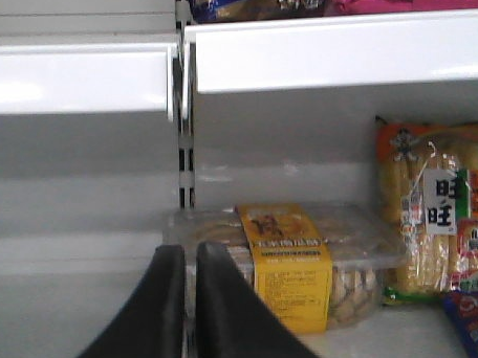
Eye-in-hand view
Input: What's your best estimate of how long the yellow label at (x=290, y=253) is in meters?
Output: approx. 0.149 metres
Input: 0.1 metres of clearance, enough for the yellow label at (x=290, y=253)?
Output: yes
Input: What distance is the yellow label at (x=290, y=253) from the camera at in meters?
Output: approx. 0.501 metres
